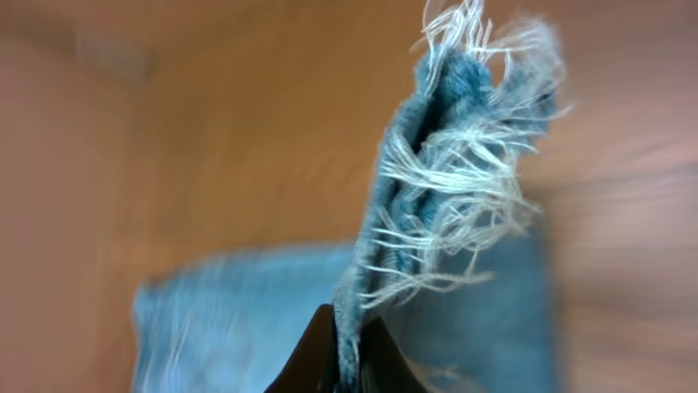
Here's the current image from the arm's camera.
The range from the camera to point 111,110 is 0.78 metres.
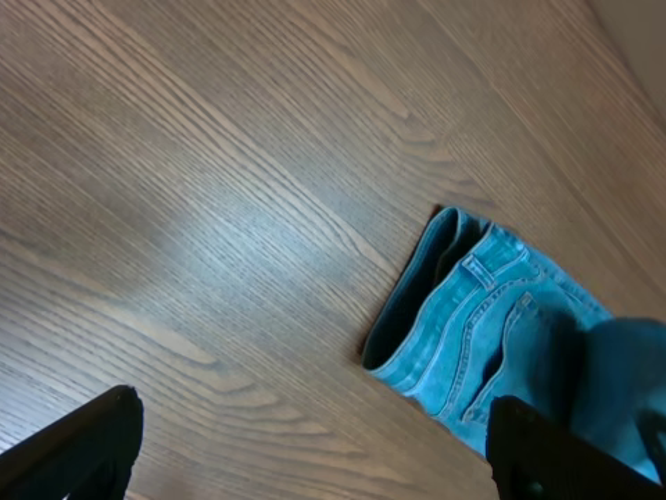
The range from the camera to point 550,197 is 0.51 metres.
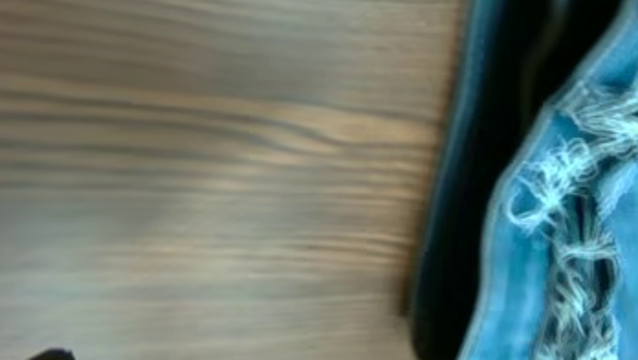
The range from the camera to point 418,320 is 0.25 metres.
